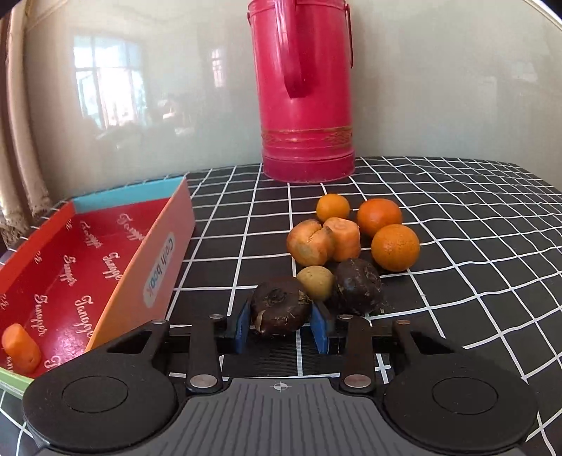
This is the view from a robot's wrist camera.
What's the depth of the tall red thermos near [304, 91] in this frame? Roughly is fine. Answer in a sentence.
From the lens, the tall red thermos near [304, 91] is about 29 centimetres away.

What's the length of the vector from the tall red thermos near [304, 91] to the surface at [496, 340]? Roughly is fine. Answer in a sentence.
As the crow flies, the tall red thermos near [304, 91] to the surface at [496, 340] is 32 centimetres.

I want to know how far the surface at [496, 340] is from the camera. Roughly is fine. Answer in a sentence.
In camera coordinates, the surface at [496, 340] has a depth of 12 centimetres.

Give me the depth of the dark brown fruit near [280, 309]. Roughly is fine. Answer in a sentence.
The distance from the camera to the dark brown fruit near [280, 309] is 13 centimetres.

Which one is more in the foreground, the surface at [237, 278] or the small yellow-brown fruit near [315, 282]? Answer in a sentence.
Of the two, the surface at [237, 278] and the small yellow-brown fruit near [315, 282], the one nearest the camera is the small yellow-brown fruit near [315, 282].

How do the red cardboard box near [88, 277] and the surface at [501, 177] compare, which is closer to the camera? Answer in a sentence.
Of the red cardboard box near [88, 277] and the surface at [501, 177], the shallower in depth is the red cardboard box near [88, 277].

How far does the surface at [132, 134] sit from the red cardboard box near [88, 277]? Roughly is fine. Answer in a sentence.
The red cardboard box near [88, 277] and the surface at [132, 134] are 37 centimetres apart.

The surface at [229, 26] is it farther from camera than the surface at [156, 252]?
yes

